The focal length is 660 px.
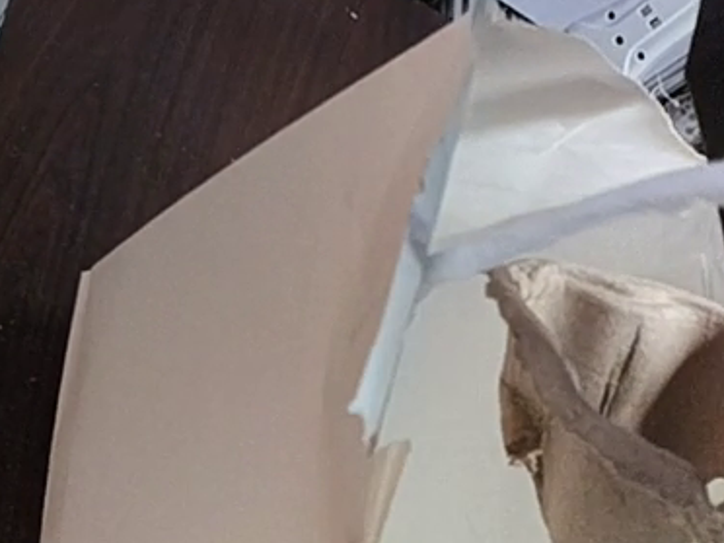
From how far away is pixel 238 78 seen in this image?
472mm

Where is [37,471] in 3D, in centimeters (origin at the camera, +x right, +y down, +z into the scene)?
(-17.5, 11.0, 31.5)

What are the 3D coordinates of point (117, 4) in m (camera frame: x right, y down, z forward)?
(-0.183, -0.199, 0.440)

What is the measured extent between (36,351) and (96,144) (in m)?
0.141

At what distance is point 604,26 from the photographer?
0.413 m

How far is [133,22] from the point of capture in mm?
442

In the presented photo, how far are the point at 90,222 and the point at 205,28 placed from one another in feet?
0.623

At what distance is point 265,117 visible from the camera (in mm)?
473

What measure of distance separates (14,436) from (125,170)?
0.182 meters

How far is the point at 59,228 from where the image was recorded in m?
0.367

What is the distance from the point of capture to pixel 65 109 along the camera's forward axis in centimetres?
39.3

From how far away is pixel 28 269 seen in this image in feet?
1.146

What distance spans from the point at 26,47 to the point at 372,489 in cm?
42.4

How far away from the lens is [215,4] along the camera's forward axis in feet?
1.594

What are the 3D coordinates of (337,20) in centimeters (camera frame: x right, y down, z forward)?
(-2.1, -22.0, 54.7)

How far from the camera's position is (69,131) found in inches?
15.34
